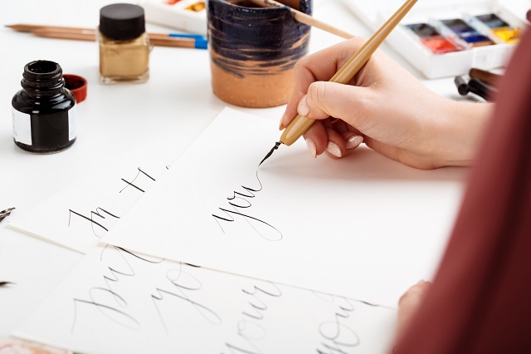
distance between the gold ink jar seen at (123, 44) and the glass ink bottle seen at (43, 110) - 12.4 cm
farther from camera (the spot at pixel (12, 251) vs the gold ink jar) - The gold ink jar
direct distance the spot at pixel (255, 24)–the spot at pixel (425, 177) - 16.6 cm
